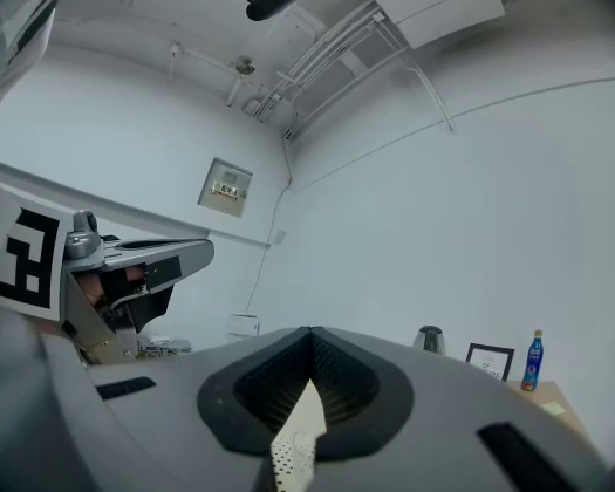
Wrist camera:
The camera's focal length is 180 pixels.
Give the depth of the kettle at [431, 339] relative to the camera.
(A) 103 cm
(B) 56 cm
B

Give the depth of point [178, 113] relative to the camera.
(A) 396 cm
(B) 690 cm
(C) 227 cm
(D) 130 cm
D

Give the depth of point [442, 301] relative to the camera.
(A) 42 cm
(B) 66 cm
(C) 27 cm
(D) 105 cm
B

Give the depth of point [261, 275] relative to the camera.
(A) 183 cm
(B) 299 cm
A

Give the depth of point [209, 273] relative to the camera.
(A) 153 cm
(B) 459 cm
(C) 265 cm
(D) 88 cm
A

